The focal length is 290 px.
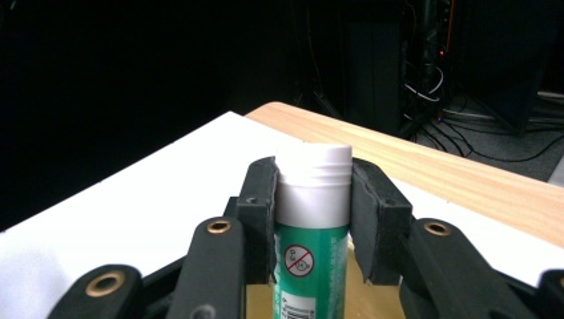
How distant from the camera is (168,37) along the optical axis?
3.359 feet

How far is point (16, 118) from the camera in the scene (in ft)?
2.742

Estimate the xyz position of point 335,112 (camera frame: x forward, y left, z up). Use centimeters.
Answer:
(144.9, -27.2, 23.6)

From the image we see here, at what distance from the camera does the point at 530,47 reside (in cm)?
97.6

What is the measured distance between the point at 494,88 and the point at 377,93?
480 millimetres

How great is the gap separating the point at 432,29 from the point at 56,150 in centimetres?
158.9

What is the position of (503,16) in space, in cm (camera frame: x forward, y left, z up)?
(107.7, -83.2, 53.6)

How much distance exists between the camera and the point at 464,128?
1373 millimetres

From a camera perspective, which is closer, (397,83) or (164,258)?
(164,258)

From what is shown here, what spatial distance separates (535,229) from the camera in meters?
0.240

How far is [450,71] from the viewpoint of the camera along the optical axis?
1.427 meters

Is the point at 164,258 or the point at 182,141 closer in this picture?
the point at 164,258

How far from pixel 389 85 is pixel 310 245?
4.188ft

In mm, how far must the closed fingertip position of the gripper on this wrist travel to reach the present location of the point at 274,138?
322

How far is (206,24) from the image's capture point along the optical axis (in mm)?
1093

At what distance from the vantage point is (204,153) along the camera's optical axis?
0.445m

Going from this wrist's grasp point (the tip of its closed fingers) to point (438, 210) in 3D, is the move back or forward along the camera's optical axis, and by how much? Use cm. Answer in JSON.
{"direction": "forward", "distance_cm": 14.6}

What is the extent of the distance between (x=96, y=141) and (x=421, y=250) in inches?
44.81

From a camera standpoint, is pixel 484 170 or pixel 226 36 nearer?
pixel 484 170

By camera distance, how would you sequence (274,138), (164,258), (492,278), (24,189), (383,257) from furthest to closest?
1. (24,189)
2. (274,138)
3. (164,258)
4. (383,257)
5. (492,278)

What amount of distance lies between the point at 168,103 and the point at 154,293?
3.739 feet

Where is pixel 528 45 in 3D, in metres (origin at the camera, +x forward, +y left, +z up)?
(0.983, -0.846, 0.389)

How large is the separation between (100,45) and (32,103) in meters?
0.259

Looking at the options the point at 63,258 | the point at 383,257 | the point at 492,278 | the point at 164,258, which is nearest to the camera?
the point at 492,278

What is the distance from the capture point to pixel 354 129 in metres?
0.437

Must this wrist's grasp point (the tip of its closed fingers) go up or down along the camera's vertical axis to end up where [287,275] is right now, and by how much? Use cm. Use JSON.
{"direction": "down", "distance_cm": 3.0}

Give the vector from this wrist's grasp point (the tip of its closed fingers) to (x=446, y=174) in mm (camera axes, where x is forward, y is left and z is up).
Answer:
(205, -173, -10)
